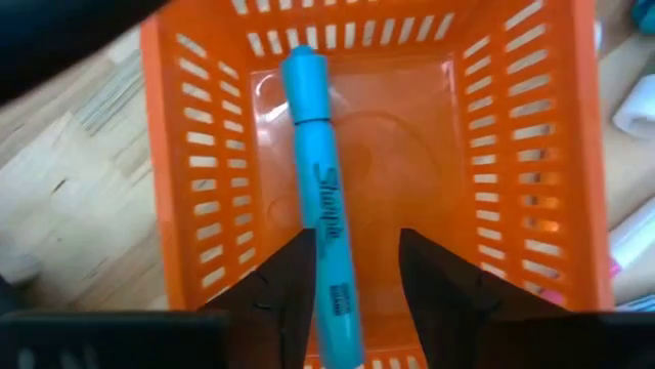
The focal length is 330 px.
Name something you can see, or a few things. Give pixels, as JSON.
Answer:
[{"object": "orange mesh basket", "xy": [205, 163]}]

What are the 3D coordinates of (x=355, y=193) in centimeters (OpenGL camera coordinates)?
(1.1, -0.2, -14.2)

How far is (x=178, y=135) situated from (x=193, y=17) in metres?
0.038

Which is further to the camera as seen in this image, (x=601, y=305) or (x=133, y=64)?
(x=133, y=64)

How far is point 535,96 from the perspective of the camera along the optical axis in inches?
3.84

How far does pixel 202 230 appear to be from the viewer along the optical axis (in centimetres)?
10.3

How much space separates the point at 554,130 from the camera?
0.093 m

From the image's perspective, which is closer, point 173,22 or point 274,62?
point 173,22

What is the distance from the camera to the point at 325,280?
0.413ft

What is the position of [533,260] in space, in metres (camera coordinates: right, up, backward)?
(0.065, -0.023, -0.105)

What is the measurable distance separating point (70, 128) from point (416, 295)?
15.8cm

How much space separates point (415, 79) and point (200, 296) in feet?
0.380

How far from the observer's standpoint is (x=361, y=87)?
14.0 cm

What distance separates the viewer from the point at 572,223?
9.0 centimetres

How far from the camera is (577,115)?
8.5cm

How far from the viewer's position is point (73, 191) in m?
0.145

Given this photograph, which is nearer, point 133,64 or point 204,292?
point 204,292

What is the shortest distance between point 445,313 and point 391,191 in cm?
7.3
